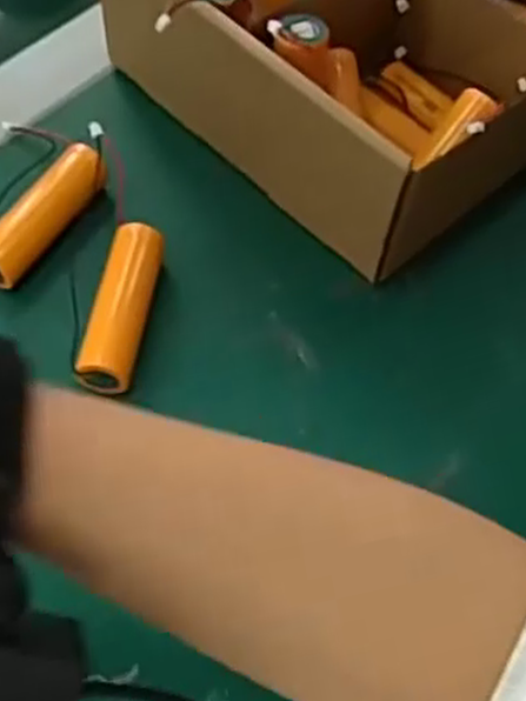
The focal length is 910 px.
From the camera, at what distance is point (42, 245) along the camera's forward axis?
1.263ft

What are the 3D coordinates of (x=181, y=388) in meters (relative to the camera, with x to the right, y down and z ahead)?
(-0.033, 0.016, 0.371)

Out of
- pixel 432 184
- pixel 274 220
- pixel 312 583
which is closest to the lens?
pixel 312 583

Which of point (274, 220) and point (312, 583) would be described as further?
point (274, 220)

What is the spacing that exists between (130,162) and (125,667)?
23.3cm

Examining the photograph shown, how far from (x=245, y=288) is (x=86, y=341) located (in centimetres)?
7.5

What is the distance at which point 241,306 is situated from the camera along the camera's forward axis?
0.39 meters

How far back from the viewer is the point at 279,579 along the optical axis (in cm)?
21.9

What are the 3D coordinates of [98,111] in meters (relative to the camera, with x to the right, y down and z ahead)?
(-0.080, -0.115, 0.448)

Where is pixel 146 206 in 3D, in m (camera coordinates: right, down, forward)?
(-0.053, -0.065, 0.419)

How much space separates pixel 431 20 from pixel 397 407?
18.1cm

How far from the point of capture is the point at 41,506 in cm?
20.3

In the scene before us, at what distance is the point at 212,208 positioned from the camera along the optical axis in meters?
0.42

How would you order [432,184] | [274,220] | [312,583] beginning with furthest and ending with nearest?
1. [274,220]
2. [432,184]
3. [312,583]

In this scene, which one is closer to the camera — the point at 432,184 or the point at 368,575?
the point at 368,575

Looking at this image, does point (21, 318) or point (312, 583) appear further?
point (21, 318)

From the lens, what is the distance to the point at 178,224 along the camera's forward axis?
413mm

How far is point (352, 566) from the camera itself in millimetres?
226

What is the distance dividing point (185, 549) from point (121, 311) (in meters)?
0.17

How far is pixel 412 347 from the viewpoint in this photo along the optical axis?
1.278ft

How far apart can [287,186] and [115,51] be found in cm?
11.7

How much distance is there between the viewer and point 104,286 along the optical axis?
0.38 meters

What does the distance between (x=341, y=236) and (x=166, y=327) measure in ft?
0.28
